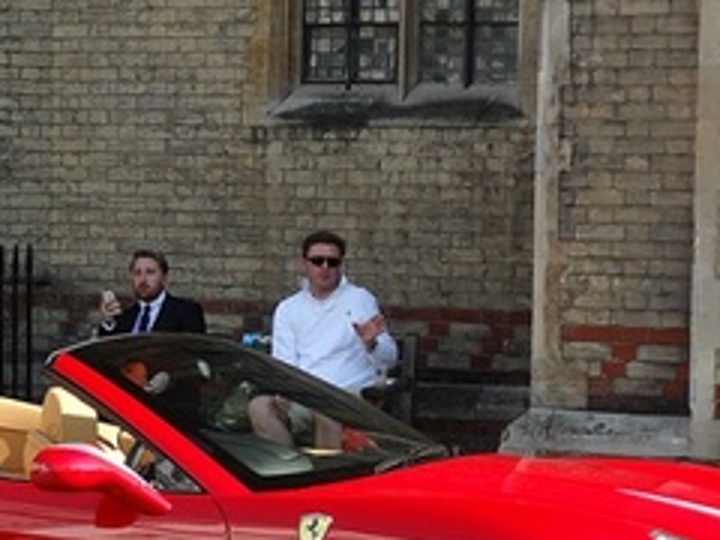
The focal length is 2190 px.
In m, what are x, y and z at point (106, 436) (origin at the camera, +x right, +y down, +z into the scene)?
(-0.72, 0.47, 6.21)

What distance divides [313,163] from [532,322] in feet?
6.70

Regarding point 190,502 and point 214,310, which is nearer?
point 190,502

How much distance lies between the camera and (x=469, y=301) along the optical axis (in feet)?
42.2

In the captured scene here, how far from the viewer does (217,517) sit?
5.85 metres

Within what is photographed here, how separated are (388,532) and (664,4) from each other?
218 inches

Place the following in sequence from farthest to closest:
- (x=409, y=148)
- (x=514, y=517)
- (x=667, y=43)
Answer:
(x=409, y=148) → (x=667, y=43) → (x=514, y=517)

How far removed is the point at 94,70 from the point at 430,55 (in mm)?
2101

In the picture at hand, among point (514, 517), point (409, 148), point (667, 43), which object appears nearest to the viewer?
point (514, 517)

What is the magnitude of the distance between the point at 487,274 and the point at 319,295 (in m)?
2.05

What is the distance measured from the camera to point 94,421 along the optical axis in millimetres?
6257

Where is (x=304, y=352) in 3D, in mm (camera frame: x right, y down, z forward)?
(-278, 413, 10950)

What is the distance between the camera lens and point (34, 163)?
1369 centimetres

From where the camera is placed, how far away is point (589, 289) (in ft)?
35.5

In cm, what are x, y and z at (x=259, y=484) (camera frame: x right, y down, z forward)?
(-27, 59, 596)

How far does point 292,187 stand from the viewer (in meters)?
13.2

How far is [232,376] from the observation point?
21.7ft

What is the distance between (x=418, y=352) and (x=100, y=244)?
2.18 m

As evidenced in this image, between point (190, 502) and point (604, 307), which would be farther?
point (604, 307)

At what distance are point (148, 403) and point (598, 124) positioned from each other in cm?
503

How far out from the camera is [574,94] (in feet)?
35.5

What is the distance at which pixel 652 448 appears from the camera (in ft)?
34.5

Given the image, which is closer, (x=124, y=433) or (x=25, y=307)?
(x=124, y=433)
